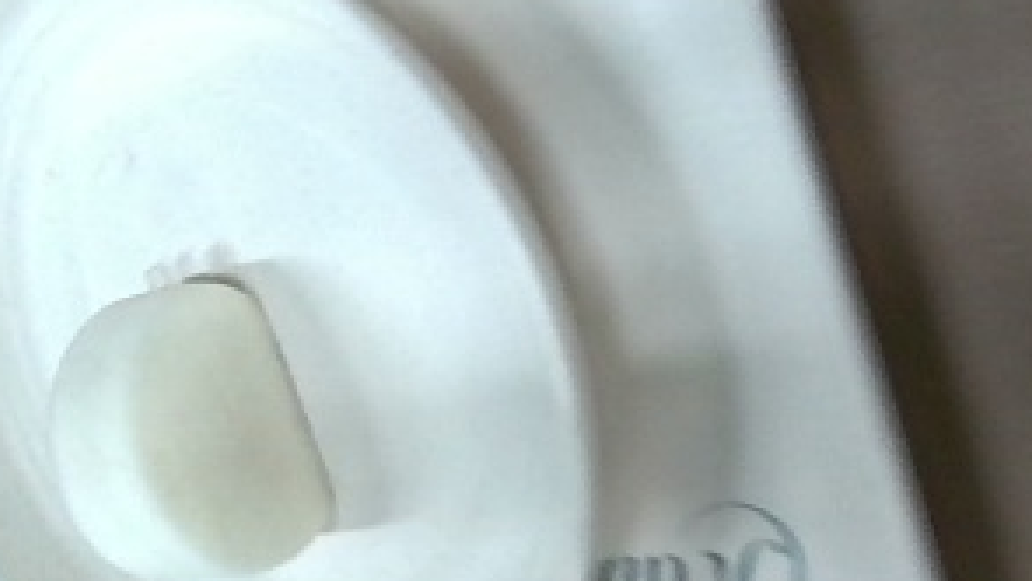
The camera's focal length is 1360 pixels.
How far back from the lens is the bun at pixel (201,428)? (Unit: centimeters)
28.5cm

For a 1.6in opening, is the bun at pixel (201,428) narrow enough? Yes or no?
no

